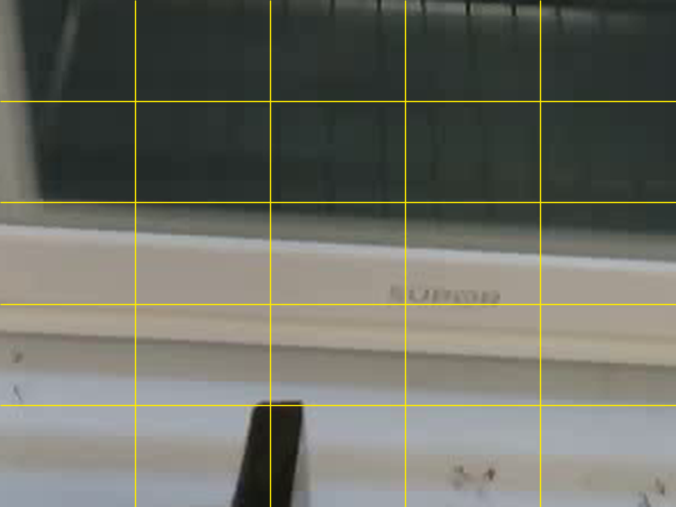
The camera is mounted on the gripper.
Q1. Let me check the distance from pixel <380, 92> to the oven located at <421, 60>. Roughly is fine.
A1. about 18 mm

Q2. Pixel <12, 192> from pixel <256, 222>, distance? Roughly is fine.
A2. about 87 mm

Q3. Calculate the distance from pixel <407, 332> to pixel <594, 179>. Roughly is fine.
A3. about 89 mm

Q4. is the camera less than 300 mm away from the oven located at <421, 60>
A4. nope

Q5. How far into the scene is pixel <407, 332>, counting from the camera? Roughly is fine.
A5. about 516 mm

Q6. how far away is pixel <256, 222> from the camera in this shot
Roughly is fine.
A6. about 501 mm

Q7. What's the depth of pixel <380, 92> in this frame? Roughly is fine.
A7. about 486 mm

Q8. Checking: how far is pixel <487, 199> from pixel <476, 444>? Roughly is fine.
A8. about 88 mm

